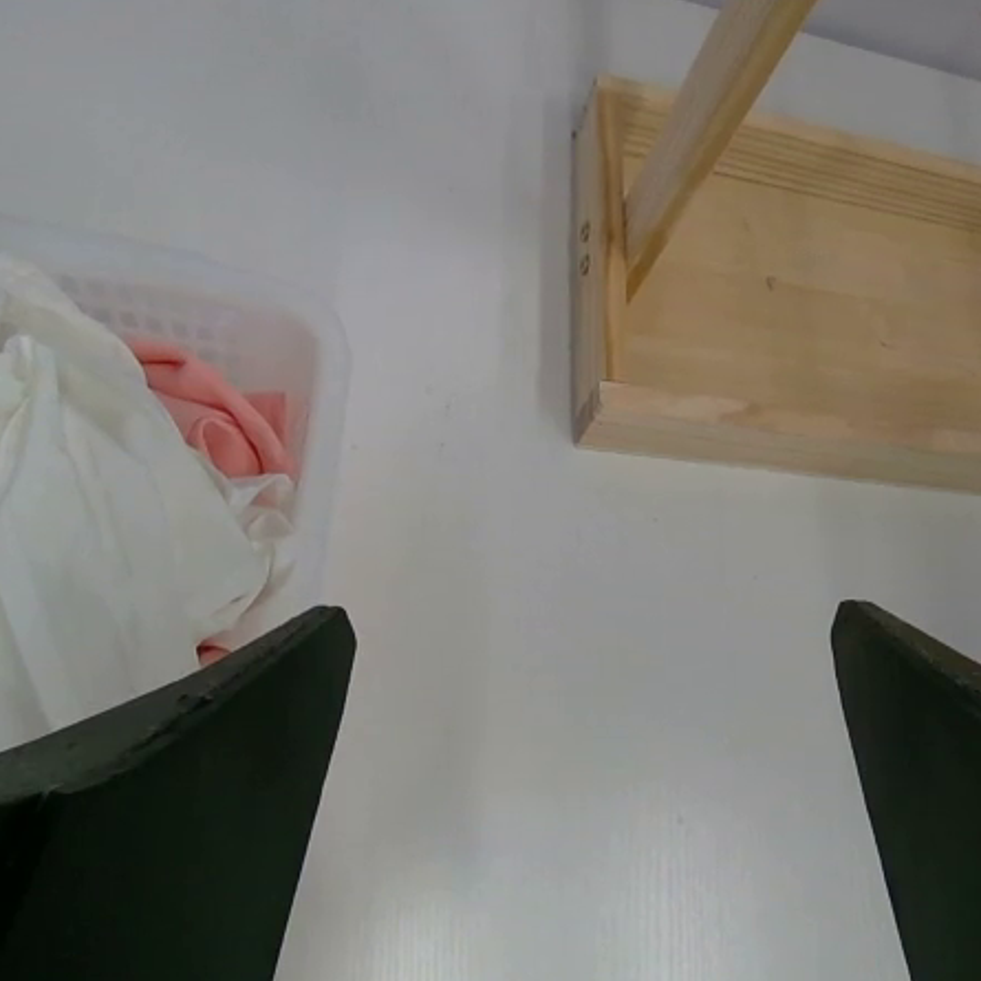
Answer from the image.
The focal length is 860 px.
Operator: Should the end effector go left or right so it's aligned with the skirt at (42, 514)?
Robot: Left, as far as I can tell.
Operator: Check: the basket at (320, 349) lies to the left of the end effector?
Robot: yep
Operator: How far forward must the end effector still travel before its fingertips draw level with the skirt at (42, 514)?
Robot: 10 centimetres ahead.
